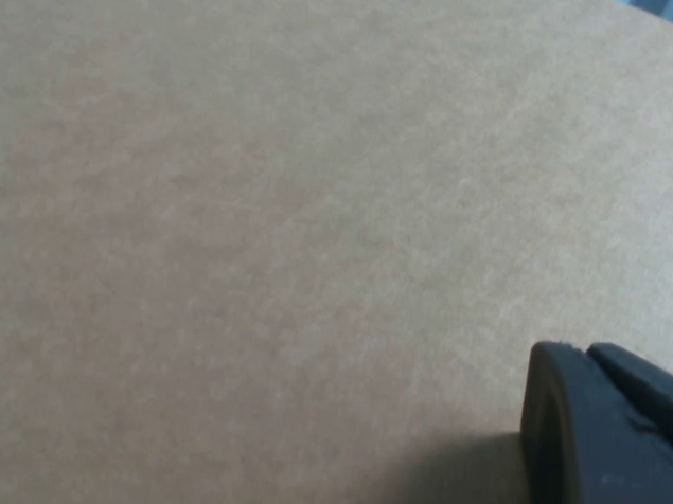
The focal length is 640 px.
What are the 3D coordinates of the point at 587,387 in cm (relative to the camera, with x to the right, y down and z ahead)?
(3.8, 2.1, 9.9)

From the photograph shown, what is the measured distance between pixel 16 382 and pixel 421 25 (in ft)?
0.835

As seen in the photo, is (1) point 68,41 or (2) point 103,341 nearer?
(2) point 103,341

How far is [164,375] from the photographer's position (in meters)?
0.163

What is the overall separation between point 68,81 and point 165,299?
0.386ft

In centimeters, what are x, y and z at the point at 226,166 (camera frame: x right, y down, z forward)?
(-3.9, -3.0, 22.7)

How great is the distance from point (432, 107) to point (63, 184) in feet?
0.492

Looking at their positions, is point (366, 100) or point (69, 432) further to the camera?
point (366, 100)

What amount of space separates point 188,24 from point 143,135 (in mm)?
86

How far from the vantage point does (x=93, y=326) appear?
0.558ft

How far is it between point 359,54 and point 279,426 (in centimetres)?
19.4

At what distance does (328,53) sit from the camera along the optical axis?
0.294 metres

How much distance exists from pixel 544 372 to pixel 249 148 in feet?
0.512

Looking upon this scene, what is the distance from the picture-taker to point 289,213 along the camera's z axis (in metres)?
0.215

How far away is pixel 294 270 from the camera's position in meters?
0.197

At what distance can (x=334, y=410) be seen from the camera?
0.535 feet

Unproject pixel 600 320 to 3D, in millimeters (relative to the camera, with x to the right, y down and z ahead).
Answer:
(81, 21, 199)

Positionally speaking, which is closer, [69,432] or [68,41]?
[69,432]

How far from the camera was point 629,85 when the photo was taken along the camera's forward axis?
31.1 cm

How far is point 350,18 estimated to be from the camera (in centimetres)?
32.0

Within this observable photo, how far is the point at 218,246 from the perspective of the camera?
0.198m
